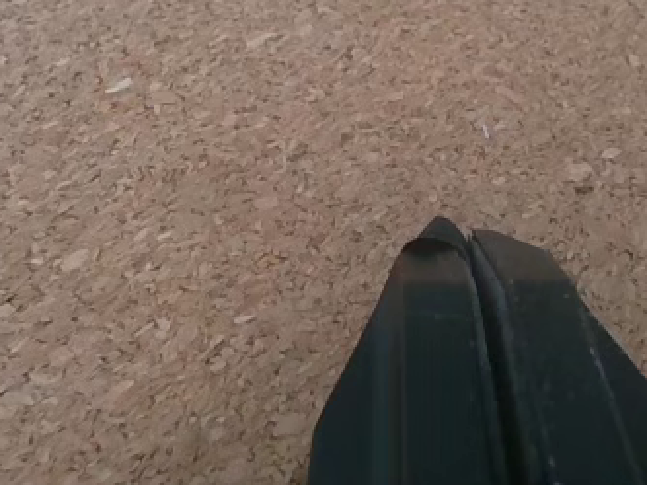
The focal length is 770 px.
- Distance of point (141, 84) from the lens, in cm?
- About 13.1 cm.
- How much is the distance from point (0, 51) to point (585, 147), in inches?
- About 4.0 in.
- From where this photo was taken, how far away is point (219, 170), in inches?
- About 4.7 in.
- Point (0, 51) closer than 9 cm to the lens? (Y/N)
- N.
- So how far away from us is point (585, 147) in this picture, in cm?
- About 11.8 cm.
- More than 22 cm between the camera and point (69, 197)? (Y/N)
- N.
